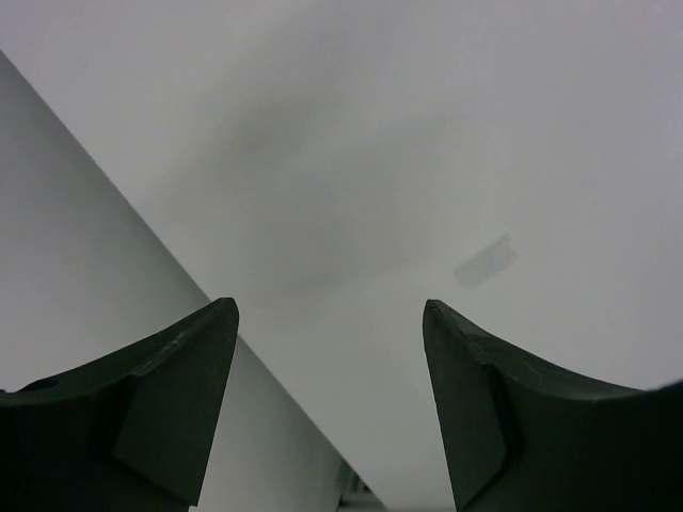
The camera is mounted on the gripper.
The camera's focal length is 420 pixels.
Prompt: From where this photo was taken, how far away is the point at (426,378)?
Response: The point at (426,378) sits about 34.3 cm away.

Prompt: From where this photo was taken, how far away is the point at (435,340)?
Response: The point at (435,340) sits about 12.9 cm away.

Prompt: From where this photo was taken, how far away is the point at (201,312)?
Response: The point at (201,312) sits about 12.9 cm away.

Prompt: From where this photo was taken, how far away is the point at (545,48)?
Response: The point at (545,48) sits about 19.8 cm away.

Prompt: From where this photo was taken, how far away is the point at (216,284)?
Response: The point at (216,284) sits about 35.6 cm away.

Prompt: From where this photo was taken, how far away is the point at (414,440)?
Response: The point at (414,440) sits about 39.4 cm away.

